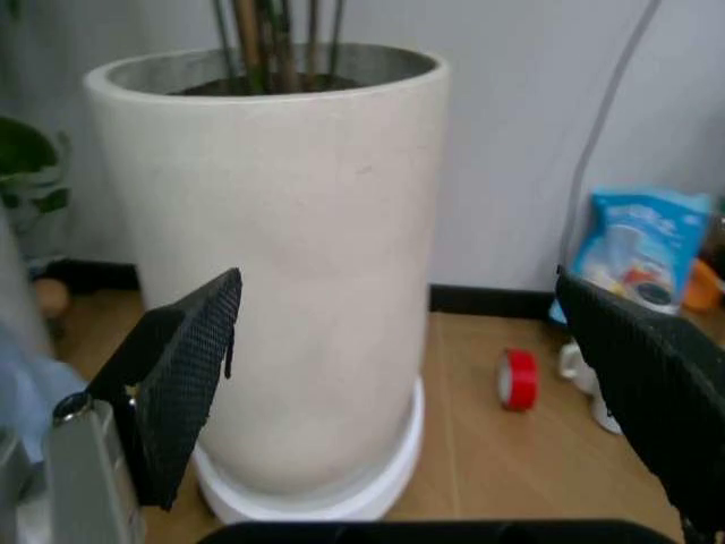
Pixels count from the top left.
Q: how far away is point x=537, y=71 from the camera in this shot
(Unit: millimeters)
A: 741 mm
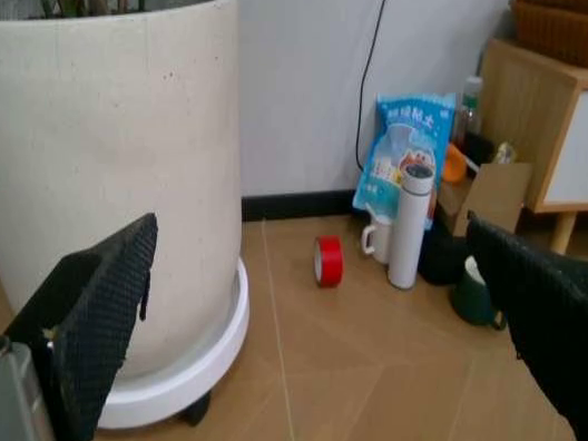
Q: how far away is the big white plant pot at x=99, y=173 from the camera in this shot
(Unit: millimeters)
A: 381 mm
